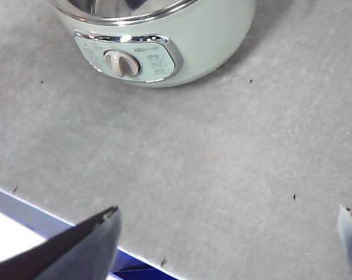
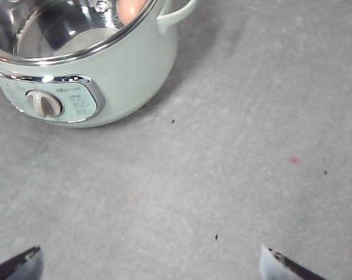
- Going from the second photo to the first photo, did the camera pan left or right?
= left
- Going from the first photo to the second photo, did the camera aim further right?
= yes
